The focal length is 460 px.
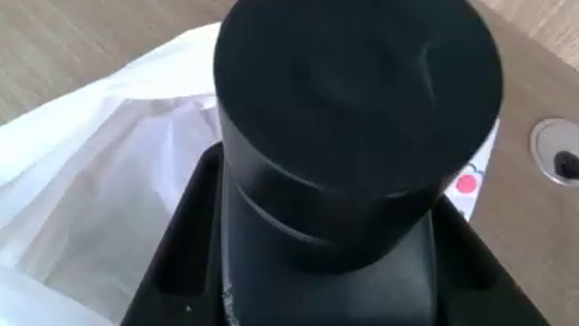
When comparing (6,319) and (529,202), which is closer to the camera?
(6,319)

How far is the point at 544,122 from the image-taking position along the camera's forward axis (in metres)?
0.368

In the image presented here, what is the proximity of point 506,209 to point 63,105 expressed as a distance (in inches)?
12.22

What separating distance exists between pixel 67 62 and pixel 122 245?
0.146m

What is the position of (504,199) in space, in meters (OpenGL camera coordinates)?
(0.157, -0.027, -0.340)

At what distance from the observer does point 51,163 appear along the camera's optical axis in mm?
273

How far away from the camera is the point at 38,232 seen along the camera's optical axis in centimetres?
27.4

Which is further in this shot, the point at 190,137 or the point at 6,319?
the point at 190,137

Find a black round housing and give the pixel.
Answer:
(358, 111)

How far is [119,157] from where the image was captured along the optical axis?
0.296m

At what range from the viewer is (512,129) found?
1.202ft

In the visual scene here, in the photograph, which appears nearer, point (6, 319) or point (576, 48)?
point (6, 319)

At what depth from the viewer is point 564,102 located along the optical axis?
0.374 m

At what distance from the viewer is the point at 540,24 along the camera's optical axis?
1.164 feet

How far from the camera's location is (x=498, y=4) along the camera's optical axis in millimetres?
367

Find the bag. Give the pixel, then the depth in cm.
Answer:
[42, 238], 27.5 cm

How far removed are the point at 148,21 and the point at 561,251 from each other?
1.148 ft

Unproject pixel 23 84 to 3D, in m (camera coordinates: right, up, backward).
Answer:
(-0.191, 0.056, -0.316)

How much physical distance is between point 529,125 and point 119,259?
322 mm
